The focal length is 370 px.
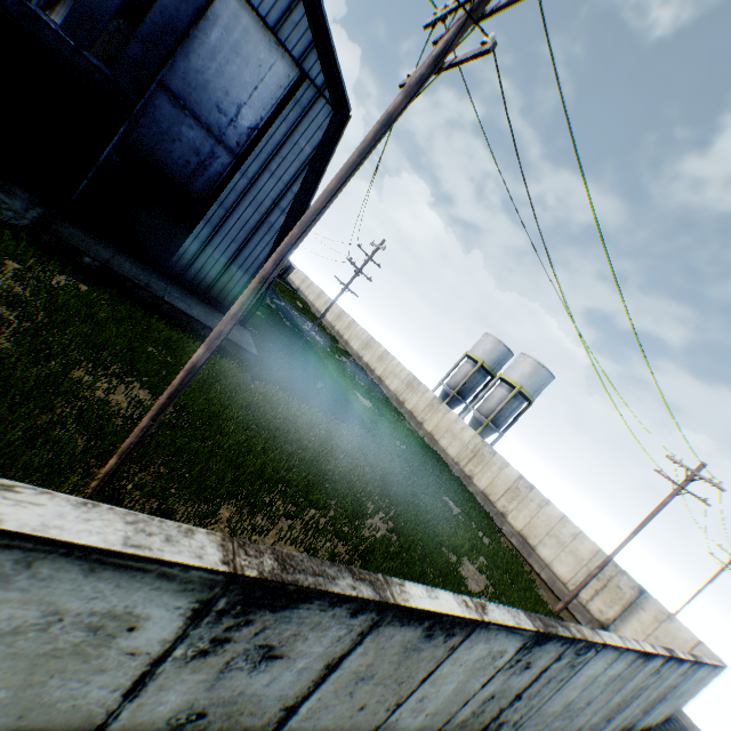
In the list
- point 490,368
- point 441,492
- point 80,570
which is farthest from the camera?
point 490,368

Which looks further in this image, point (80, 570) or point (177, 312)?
point (177, 312)

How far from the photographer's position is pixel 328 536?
9094 mm

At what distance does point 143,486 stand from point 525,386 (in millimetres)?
35175

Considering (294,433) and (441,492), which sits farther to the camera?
(441,492)

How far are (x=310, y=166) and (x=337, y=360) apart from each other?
19.3 m

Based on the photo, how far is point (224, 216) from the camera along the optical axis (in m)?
16.6

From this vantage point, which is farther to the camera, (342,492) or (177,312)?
(177,312)

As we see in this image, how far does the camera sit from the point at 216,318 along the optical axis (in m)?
16.8

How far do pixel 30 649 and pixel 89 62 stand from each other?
721 inches

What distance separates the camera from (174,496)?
687 centimetres

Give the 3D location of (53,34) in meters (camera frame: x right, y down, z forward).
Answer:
(-10.43, -11.04, 12.20)

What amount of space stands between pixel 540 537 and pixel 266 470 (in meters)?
20.3

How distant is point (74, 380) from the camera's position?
24.1 feet

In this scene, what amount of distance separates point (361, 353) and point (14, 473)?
4147cm

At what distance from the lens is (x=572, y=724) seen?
7148mm

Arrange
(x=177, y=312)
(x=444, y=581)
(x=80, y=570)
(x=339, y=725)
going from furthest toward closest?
(x=177, y=312) > (x=444, y=581) > (x=339, y=725) > (x=80, y=570)

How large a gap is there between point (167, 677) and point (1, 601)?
0.97m

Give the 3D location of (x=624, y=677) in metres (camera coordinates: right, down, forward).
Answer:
(5.01, 6.05, 7.08)

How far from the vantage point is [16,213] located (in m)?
11.9

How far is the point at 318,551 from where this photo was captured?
28.5 ft

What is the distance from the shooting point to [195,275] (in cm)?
1719

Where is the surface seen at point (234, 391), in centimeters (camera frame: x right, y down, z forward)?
(-455, 89, 1273)
